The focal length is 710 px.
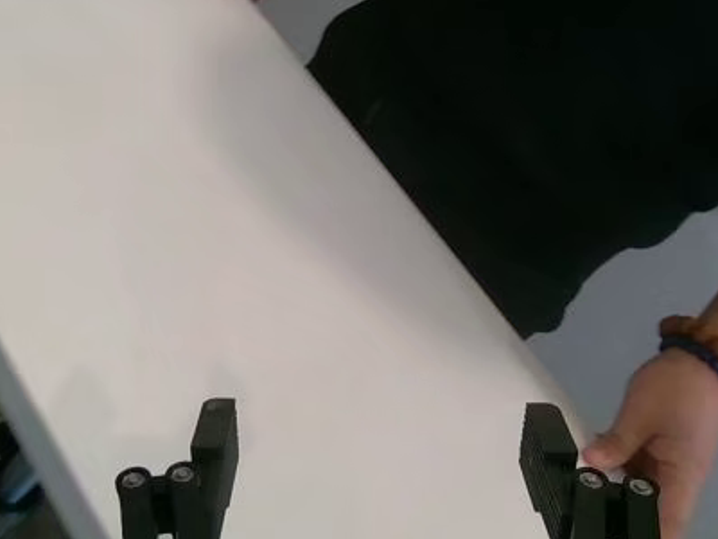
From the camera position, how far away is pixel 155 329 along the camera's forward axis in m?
0.286

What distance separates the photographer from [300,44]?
162.3 centimetres

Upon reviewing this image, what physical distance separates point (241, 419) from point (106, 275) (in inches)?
3.16

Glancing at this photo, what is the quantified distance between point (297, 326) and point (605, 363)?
1116mm

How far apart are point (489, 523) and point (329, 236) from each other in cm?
18.9

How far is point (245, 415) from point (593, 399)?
47.16 inches

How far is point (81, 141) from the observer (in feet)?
1.076

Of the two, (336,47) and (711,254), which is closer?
(336,47)

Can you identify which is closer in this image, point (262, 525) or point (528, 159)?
point (262, 525)

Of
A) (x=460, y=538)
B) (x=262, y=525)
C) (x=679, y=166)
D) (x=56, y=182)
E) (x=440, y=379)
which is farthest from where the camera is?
(x=679, y=166)

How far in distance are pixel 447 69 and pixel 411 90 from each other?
40 millimetres

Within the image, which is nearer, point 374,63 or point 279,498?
point 279,498

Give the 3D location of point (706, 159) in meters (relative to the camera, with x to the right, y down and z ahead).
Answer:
(0.273, -0.087, 0.561)

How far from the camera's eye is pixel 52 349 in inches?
9.63

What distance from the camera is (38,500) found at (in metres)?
0.585

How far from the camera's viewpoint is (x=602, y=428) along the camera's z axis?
4.483 ft

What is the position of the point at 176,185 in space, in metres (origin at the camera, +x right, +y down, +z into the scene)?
(-0.095, -0.043, 0.363)

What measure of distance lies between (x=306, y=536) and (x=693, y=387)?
0.317 m

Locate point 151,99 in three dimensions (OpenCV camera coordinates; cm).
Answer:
(-11.9, -9.7, 39.7)

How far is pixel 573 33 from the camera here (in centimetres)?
53.7

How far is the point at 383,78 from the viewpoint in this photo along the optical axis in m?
0.638

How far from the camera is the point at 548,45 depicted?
549 mm

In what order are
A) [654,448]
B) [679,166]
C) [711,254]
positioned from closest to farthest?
[654,448] < [679,166] < [711,254]
